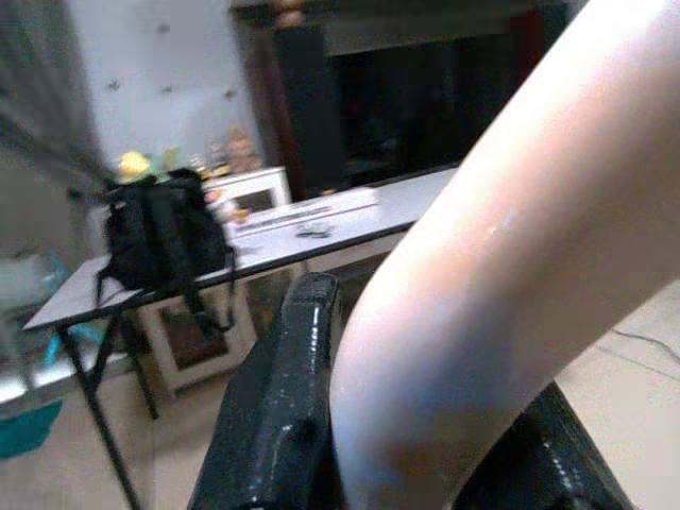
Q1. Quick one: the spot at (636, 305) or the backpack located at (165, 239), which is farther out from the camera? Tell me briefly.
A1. The backpack located at (165, 239), it's more distant.

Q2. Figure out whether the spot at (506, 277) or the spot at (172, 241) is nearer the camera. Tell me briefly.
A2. The spot at (506, 277) is closest.

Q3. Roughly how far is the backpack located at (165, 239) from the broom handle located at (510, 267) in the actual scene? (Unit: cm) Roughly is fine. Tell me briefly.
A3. roughly 93 centimetres

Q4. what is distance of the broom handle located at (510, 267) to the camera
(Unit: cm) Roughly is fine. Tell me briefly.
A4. 6 centimetres, roughly.

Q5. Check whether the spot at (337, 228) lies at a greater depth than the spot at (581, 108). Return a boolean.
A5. True

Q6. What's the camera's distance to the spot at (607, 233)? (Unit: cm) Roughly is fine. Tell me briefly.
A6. 5 centimetres, roughly.

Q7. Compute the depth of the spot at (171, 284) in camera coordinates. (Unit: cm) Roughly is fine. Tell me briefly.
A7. The camera is 96 centimetres from the spot at (171, 284).

